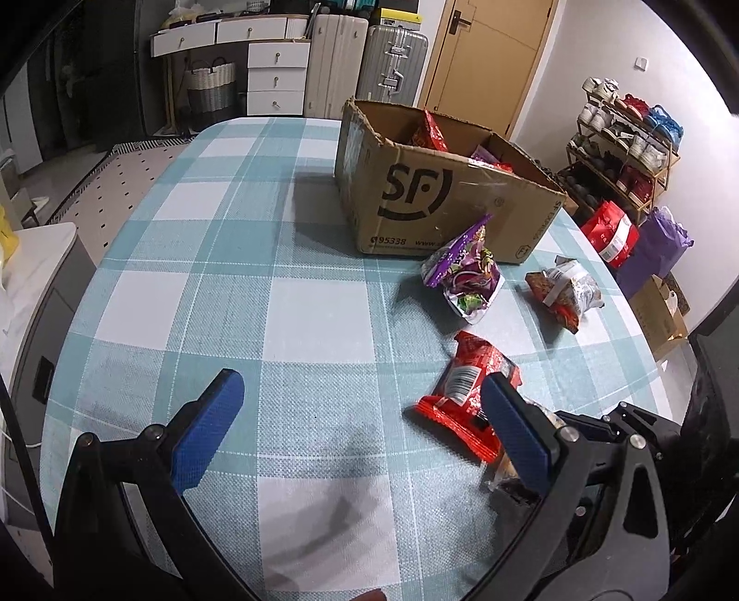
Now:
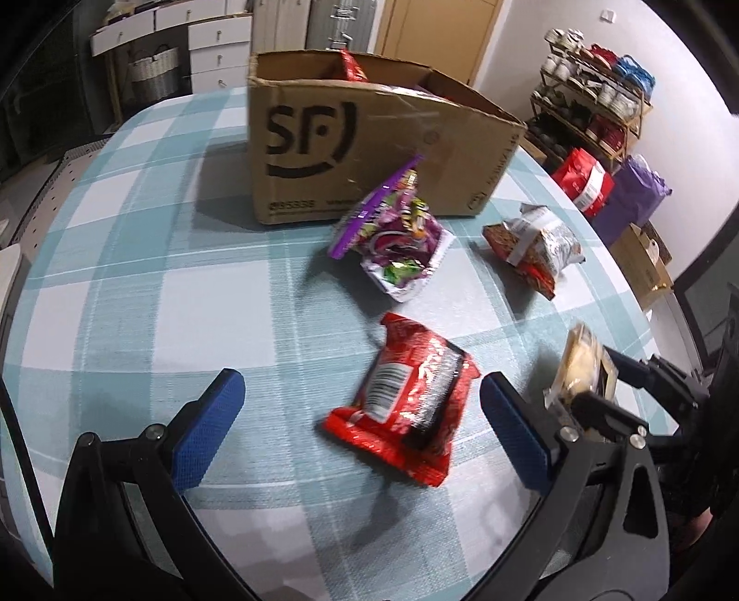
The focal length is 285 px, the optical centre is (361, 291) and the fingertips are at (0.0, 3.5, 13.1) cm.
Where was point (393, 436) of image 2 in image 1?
[464, 418]
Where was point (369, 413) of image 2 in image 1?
[452, 398]
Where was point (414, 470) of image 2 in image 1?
[476, 447]
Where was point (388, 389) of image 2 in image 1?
[464, 382]
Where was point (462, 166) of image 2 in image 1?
[517, 224]
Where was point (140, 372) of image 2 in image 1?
[249, 359]
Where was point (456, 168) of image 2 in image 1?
[511, 225]
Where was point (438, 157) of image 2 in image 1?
[500, 217]
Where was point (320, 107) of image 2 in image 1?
[428, 170]
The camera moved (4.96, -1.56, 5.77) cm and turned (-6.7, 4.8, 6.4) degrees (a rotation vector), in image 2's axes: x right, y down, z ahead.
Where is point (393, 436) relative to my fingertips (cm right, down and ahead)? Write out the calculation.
Same point in image 1: (464, 418)
Lens distortion: large, but it has little effect on this depth
Corrected for the turn = (464, 418) rotated by (6.7, -4.8, -6.4) degrees = (445, 367)
Shift in y = 367 - 436 = -69 px
Pixels from centre = 367 - 291 = 76 px
Depth = (focal length * move down - pixels from centre * move ahead) / shift = (285 * (-1.56) - 76 * 5.77) / (-69) = (-444.6 - 438.52) / (-69) = -883.12 / (-69) = 12.8 cm
Right of the camera: about 1.6 cm
Down from the camera: about 7.2 cm
From the fingertips = (right, down, depth) - fingertips = (1.6, 7.2, 12.8) - (0.0, 3.5, 13.1) = (1.6, 3.7, -0.3) cm
Between the fingers? no
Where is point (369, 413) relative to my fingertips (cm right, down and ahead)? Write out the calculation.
Same point in image 1: (452, 398)
Lens distortion: too large to triangulate
Depth: about 13.6 cm
Right of the camera: about 0.4 cm
Down from the camera: about 6.2 cm
From the fingertips = (right, down, depth) - fingertips = (0.4, 6.2, 13.6) - (0.0, 3.5, 13.1) = (0.4, 2.7, 0.5) cm
Between the fingers? no
